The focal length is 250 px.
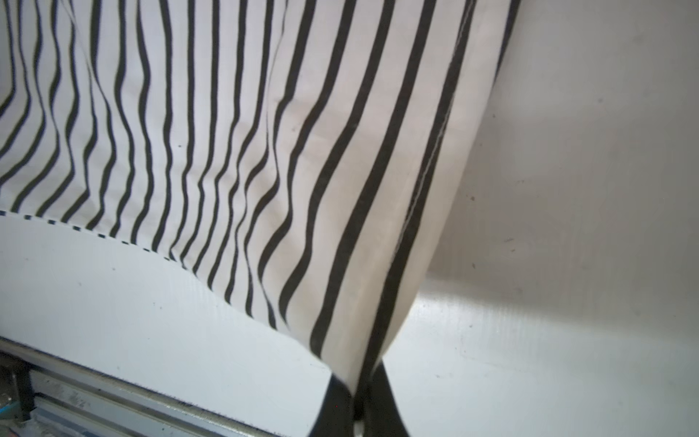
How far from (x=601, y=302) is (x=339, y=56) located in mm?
166

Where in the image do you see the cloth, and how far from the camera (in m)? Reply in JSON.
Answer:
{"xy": [226, 132], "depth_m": 0.141}

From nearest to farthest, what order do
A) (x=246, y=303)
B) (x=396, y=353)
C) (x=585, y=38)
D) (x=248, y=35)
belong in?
(x=585, y=38) → (x=248, y=35) → (x=396, y=353) → (x=246, y=303)

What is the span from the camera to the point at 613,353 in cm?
11.9

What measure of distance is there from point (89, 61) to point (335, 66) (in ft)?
0.565

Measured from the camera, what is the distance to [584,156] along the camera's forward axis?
0.110 meters

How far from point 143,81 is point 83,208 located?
0.375 ft

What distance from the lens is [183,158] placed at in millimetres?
153

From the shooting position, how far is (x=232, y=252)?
161 millimetres

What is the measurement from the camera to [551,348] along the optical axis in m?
0.125

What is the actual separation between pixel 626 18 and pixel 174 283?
29.1 centimetres

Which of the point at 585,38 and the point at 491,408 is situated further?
the point at 491,408

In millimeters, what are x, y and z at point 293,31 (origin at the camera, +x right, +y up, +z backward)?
(-31, 83, -119)

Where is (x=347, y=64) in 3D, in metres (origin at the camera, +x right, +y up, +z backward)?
(-0.004, 0.064, -0.113)

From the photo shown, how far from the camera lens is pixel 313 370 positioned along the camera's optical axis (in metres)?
0.165

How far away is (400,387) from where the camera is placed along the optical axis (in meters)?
0.150

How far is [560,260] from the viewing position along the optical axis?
0.388 feet

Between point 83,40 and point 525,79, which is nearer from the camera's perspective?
point 525,79
